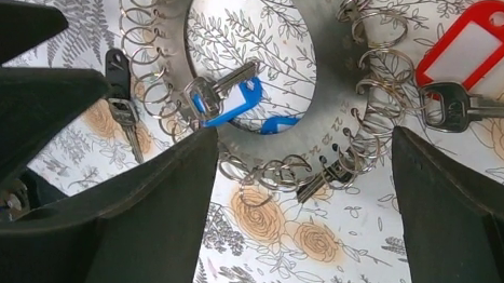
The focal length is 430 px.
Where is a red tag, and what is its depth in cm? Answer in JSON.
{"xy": [487, 30], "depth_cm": 16.1}
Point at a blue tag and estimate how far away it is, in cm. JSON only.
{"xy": [245, 95], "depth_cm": 23.0}
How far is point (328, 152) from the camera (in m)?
0.218
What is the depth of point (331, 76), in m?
0.202
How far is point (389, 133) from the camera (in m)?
0.197
